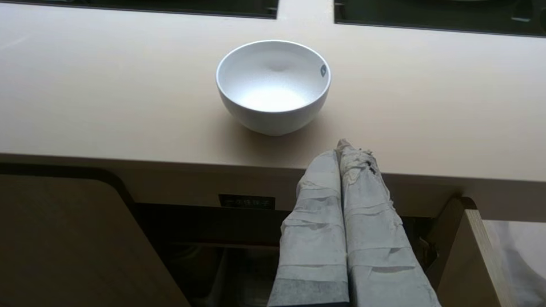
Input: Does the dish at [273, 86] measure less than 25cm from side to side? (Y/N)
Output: Y.
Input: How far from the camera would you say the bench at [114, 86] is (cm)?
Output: 43.6cm.
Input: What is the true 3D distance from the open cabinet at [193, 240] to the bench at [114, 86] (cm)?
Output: 46.2cm.
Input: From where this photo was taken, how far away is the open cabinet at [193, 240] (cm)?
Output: 82.4cm.
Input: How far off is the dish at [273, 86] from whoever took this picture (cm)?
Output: 42.3cm.
